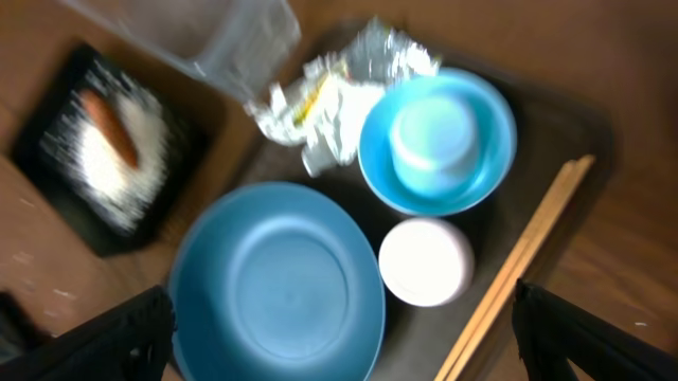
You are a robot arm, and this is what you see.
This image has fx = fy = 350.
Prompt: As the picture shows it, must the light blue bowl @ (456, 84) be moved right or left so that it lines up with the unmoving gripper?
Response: left

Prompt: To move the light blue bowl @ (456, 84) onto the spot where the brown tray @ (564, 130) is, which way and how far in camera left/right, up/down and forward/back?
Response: right 9.5 cm, down 3.6 cm, forward 1.0 cm

